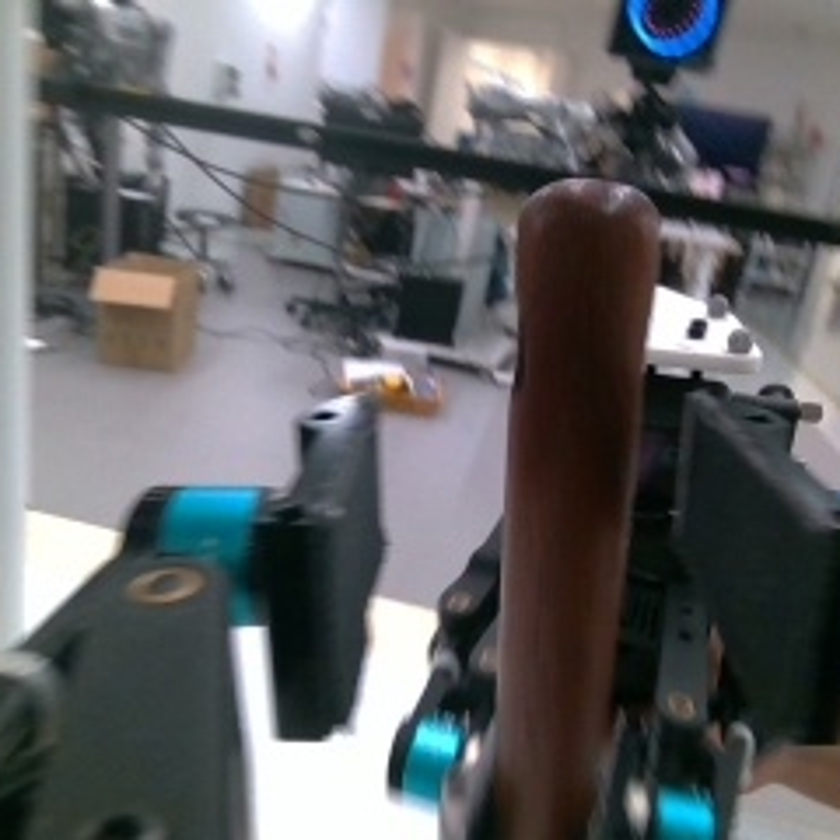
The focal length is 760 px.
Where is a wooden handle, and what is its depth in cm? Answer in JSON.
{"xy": [589, 218], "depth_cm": 8.8}
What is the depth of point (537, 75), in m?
4.722
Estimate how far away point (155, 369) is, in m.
2.890
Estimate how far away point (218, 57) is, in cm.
447.0
